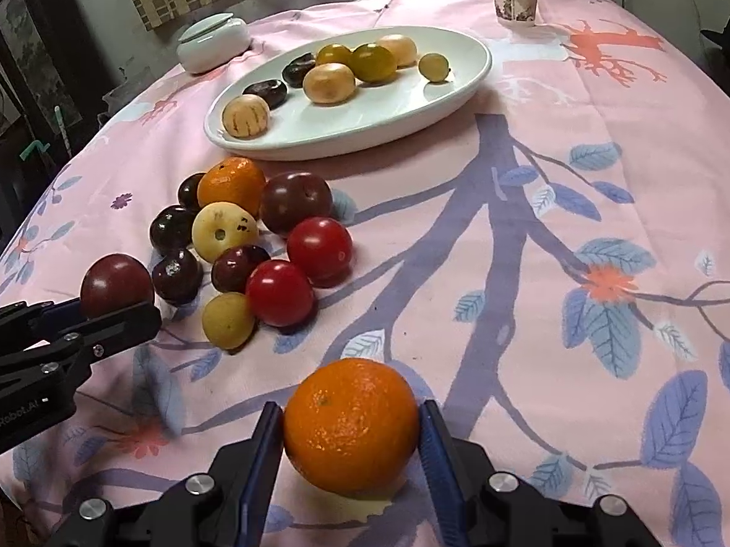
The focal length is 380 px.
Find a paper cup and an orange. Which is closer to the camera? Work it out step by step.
Paper cup: at (519, 10), depth ≈ 33.7 cm
Orange: at (351, 418), depth ≈ 10.4 cm
Depths: 10.4 < 33.7
Answer: orange
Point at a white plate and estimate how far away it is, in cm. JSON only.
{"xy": [403, 99], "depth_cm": 27.5}
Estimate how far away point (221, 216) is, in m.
0.20
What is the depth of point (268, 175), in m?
0.26
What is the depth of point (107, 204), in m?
0.33
